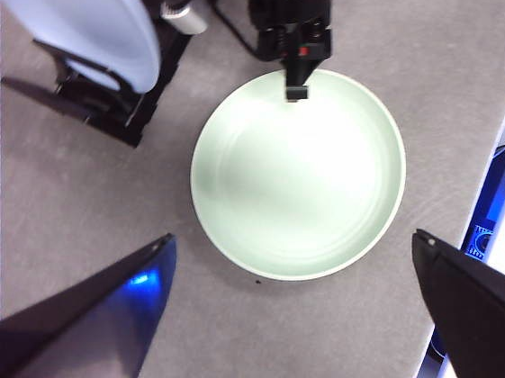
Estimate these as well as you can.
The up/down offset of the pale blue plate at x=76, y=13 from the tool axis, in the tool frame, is 0.07m up.
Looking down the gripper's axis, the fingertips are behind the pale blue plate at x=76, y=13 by 0.32m.
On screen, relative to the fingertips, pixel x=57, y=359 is lower.
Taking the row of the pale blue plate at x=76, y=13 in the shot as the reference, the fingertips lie below it.
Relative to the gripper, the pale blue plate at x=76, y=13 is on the left.
